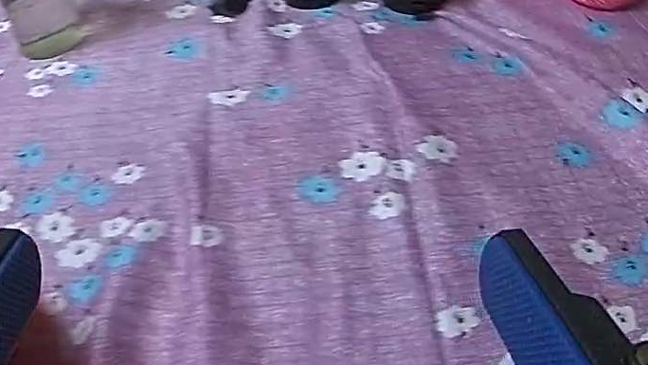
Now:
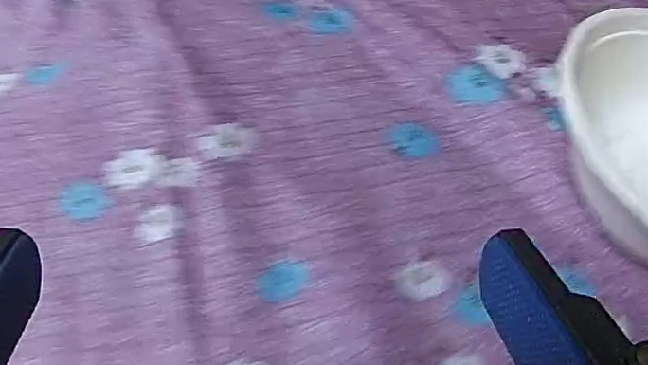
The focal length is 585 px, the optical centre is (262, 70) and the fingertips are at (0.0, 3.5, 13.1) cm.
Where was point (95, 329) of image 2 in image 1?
[333, 284]
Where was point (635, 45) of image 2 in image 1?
out of view
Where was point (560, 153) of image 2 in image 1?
out of view
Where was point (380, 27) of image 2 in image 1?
[546, 71]
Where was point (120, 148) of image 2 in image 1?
[349, 150]
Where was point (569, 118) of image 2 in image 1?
out of view
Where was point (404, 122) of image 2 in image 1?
[567, 141]
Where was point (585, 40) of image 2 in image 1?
out of view
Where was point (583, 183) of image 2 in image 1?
out of view
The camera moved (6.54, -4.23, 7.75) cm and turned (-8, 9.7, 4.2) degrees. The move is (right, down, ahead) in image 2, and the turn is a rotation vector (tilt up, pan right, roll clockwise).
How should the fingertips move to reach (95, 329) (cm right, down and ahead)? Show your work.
In image 1: (333, 284)
Lens distortion: too large to triangulate
Depth by eye: about 22.3 cm
Right of the camera: about -7.1 cm
Down from the camera: about 11.0 cm
From the fingertips = (right, down, depth) - fingertips = (-7.1, 11.0, 22.3) - (0.0, 3.5, 13.1) = (-7.1, 7.5, 9.2) cm
Between the fingers? no
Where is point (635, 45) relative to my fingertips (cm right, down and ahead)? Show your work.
In image 1: out of view, so can't triangulate
Depth by eye: about 25.5 cm
Right of the camera: about 19.1 cm
Down from the camera: about -1.3 cm
From the fingertips = (right, down, depth) - fingertips = (19.1, -1.3, 25.5) - (0.0, 3.5, 13.1) = (19.1, -4.8, 12.4) cm
Between the fingers? no
